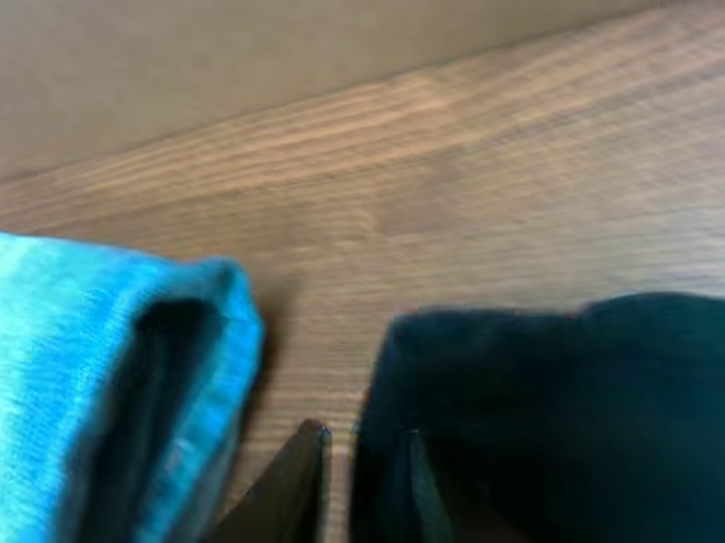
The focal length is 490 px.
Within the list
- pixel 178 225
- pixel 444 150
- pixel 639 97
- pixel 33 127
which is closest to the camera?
pixel 639 97

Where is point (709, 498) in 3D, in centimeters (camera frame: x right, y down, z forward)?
(9.0, 5.9, 12.4)

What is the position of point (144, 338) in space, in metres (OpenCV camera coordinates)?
(-0.065, 0.020, 0.146)

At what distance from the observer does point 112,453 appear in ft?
0.45

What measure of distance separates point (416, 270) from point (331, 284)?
38 mm

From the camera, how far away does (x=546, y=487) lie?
0.474 ft

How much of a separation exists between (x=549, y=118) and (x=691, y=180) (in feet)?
0.18

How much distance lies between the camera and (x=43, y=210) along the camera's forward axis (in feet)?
1.08

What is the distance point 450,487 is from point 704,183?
14.4 cm

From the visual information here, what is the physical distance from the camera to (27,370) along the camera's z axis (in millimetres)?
141

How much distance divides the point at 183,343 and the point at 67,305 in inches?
1.43

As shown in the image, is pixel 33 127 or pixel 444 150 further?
pixel 33 127

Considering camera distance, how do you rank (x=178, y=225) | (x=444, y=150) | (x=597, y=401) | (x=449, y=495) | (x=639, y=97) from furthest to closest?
(x=178, y=225) > (x=444, y=150) > (x=639, y=97) > (x=597, y=401) > (x=449, y=495)

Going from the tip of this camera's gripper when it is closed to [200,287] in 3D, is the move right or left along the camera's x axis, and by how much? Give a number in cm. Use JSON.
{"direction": "left", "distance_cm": 5.3}

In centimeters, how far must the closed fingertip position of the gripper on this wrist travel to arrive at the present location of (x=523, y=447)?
7.7

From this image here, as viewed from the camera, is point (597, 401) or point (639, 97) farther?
point (639, 97)

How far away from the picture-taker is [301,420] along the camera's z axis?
0.19 m

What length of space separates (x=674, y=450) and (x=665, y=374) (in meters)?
0.02

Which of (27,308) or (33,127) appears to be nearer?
(27,308)

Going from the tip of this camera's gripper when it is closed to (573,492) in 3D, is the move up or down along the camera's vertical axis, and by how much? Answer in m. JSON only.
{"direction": "down", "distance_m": 0.030}

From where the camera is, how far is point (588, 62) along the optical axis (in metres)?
0.19

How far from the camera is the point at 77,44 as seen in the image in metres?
0.22

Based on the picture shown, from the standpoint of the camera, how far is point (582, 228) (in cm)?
16.7

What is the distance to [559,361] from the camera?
0.15m

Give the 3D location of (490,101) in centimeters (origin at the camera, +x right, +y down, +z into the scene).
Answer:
(5.3, -7.0, 20.1)

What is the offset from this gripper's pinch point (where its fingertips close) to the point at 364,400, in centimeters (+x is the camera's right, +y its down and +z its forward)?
(0.0, 1.4, 8.7)

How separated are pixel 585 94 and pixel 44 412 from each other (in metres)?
0.21
